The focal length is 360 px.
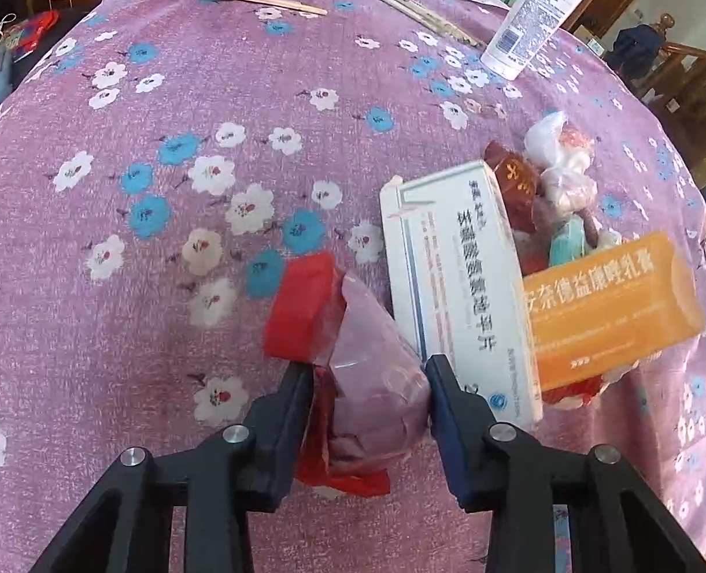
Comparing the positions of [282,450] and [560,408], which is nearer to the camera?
[282,450]

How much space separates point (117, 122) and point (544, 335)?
0.234 m

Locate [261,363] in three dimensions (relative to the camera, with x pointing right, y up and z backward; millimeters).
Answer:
(-35, -29, -131)

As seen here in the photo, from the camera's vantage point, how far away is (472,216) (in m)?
0.136

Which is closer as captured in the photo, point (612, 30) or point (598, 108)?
point (598, 108)

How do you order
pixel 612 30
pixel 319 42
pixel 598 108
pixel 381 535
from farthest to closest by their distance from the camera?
pixel 612 30 → pixel 598 108 → pixel 319 42 → pixel 381 535

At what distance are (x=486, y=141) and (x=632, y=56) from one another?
2.913 m

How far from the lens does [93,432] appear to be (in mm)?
100

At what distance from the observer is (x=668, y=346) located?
0.304ft

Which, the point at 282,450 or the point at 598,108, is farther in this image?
the point at 598,108

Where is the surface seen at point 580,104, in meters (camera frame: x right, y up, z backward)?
(0.292, 0.234, -0.346)

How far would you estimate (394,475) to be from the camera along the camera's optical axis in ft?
0.417

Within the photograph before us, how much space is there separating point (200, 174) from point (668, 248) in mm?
209

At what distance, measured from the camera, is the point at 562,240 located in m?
0.166

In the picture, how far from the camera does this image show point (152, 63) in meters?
0.173

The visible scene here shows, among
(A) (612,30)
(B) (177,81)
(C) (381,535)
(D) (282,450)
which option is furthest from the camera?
(A) (612,30)

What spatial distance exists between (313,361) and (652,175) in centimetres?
52.5

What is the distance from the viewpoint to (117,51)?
0.167m

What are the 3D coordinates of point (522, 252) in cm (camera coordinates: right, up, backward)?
(10.1, 2.0, -19.4)

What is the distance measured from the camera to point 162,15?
0.192m

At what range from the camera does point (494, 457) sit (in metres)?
0.071

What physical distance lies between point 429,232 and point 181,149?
129 millimetres

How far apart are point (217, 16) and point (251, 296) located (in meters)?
0.241
